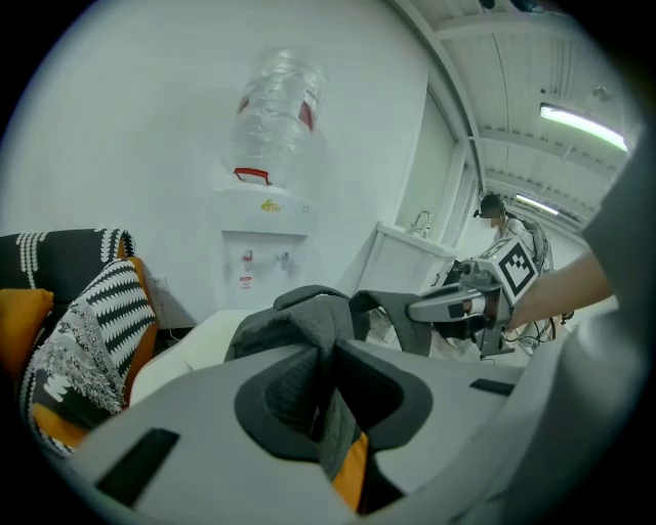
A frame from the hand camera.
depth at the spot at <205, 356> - 27 centimeters.
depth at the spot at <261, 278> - 48 centimeters.
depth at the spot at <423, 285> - 93 centimeters.
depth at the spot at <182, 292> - 58 centimeters.
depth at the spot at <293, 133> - 36 centimeters.
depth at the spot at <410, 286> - 97 centimeters.
